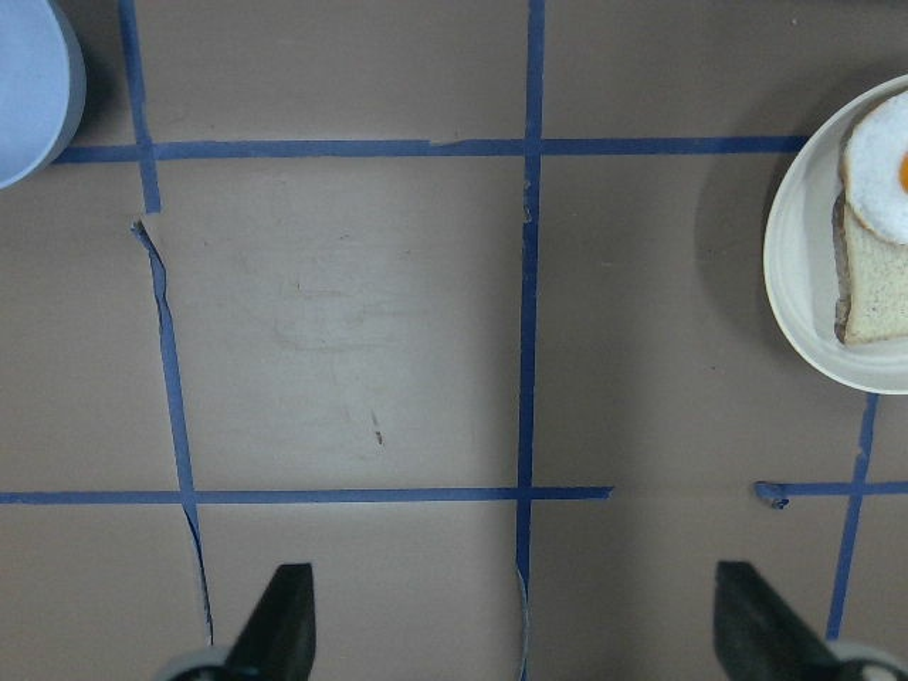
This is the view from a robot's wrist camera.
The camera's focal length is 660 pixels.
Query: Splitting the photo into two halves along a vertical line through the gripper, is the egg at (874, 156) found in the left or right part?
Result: Right.
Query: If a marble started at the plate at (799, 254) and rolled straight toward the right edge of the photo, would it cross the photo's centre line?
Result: No.
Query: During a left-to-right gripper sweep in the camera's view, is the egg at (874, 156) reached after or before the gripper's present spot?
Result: After.
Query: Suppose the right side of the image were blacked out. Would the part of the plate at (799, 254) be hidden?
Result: Yes.
